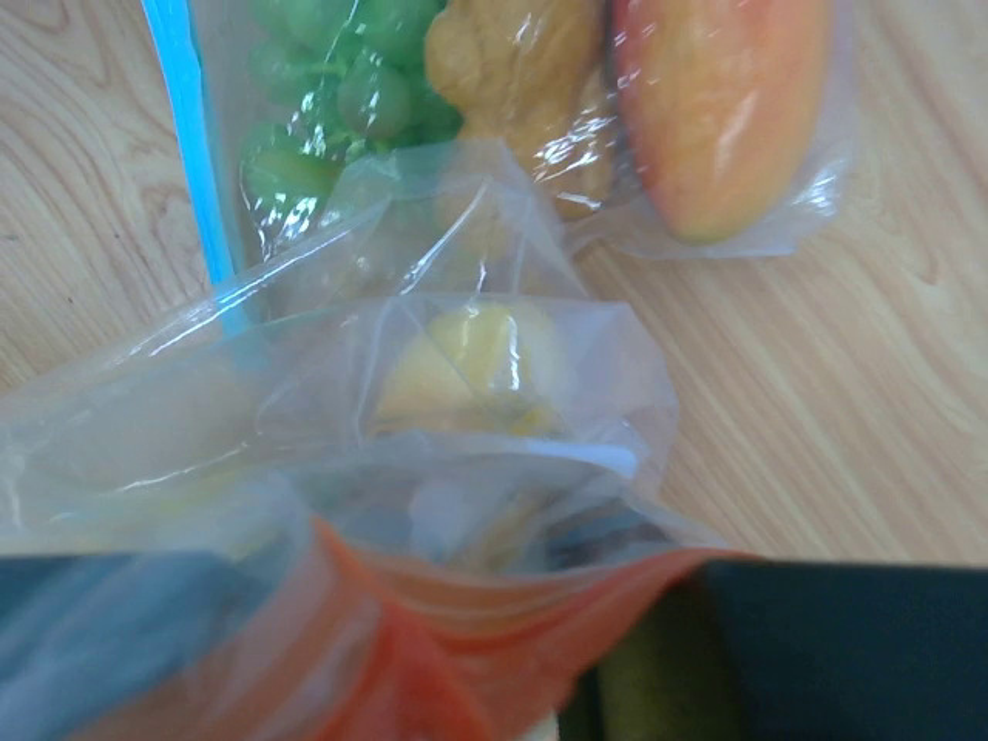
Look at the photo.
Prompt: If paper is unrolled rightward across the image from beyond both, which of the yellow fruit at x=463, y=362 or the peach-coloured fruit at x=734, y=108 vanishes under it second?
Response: The peach-coloured fruit.

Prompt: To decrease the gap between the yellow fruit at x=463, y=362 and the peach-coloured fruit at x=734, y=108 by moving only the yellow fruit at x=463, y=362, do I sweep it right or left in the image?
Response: Right.

